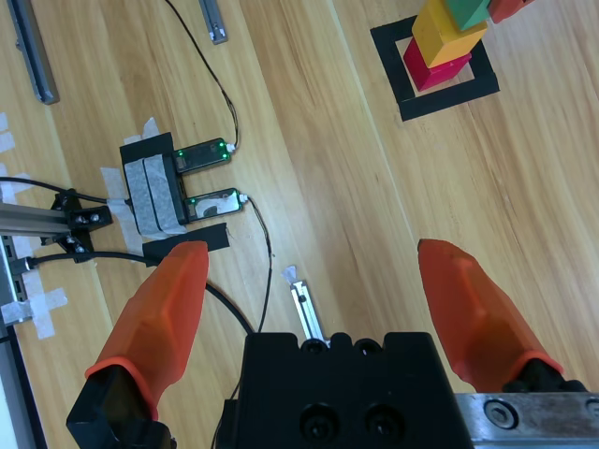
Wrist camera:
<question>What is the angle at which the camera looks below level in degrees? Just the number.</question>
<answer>86</answer>
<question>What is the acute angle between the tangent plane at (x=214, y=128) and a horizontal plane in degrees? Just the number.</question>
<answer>0</answer>
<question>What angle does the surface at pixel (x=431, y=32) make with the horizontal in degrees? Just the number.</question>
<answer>87</answer>
